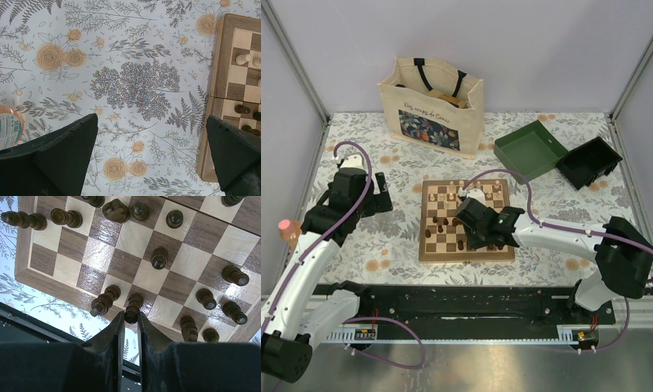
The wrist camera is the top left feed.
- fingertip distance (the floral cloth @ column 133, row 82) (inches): 7.2
